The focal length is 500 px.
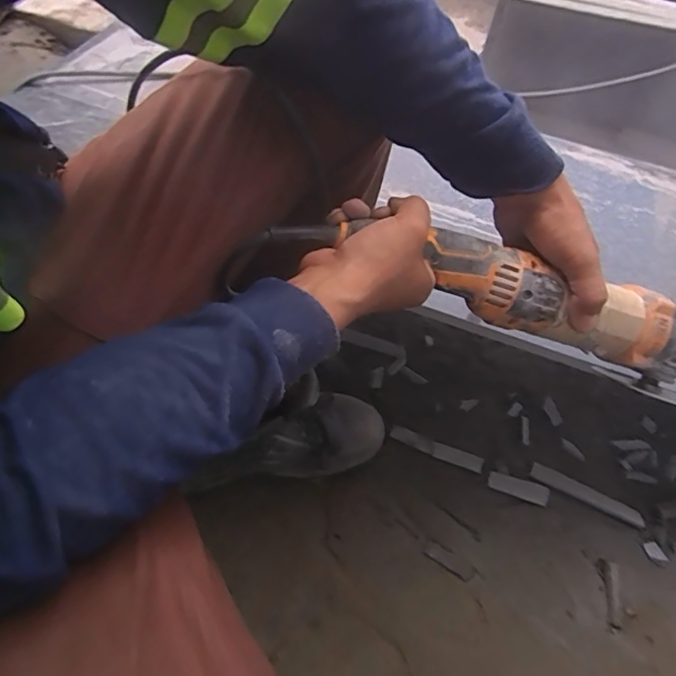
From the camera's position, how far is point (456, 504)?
0.65 metres

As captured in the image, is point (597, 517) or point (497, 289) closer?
point (497, 289)

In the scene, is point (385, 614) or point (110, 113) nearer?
point (385, 614)

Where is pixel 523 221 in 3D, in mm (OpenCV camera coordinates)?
(160, -100, 432)

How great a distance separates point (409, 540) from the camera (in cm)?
62.3

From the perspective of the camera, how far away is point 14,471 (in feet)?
0.68

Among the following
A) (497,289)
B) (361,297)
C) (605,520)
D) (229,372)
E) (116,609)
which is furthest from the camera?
(605,520)

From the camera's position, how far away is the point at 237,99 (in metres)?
0.38

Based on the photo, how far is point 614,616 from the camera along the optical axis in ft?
1.92

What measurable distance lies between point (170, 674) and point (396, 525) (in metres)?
0.46

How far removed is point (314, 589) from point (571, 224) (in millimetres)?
488

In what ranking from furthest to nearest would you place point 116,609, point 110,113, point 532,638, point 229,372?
1. point 110,113
2. point 532,638
3. point 229,372
4. point 116,609

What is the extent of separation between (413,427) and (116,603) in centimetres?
51.7

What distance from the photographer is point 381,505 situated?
65.2cm

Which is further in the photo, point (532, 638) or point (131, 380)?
point (532, 638)

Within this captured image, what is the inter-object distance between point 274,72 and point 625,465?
0.65 meters

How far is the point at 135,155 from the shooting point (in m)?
0.36

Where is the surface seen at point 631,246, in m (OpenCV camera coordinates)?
(0.375, -0.117, 0.641)

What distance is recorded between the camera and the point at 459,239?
0.41m

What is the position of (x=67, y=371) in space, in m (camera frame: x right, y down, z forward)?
(-0.138, 0.017, 0.256)

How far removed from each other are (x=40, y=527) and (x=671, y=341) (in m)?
0.49

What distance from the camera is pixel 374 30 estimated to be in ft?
1.09

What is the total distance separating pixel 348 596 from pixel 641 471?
43.0 centimetres
